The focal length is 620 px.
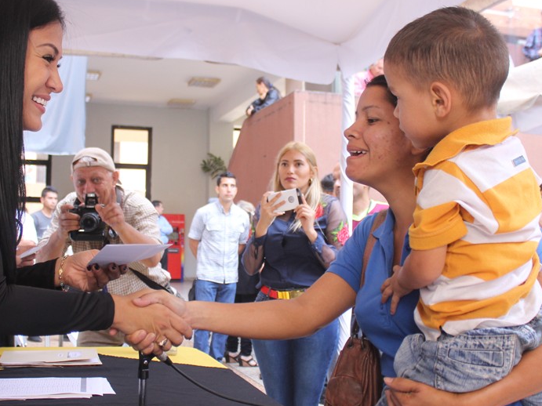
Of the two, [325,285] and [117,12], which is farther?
[117,12]

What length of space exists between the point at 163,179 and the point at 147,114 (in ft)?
6.61

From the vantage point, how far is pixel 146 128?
61.7 ft

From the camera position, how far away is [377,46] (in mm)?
3735

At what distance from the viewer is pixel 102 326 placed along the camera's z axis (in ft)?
4.36

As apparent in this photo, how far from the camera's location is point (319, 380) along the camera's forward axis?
316 cm

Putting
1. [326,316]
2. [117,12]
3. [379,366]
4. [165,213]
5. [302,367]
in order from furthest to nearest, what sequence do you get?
[165,213] > [117,12] > [302,367] > [326,316] > [379,366]

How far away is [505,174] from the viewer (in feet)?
4.10

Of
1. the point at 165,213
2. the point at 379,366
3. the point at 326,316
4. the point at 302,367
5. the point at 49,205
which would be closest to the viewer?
the point at 379,366

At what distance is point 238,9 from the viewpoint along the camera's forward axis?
153 inches

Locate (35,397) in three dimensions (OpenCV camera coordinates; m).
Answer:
(-0.68, 0.56, 1.77)

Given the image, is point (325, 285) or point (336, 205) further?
point (336, 205)

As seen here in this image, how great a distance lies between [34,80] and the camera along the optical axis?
1.39m

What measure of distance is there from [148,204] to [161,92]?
14180 mm

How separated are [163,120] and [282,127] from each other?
8647 millimetres

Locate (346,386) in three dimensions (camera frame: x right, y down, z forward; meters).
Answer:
(0.17, 0.42, 1.42)

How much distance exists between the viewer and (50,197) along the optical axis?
9.52 m

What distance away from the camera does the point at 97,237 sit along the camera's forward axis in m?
3.03

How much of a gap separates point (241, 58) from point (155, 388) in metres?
2.56

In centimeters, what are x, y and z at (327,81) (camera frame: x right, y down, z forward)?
(39, -85, 433)

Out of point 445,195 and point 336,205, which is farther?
point 336,205

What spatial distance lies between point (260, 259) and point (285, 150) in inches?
27.0

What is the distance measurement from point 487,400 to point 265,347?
2.09 m
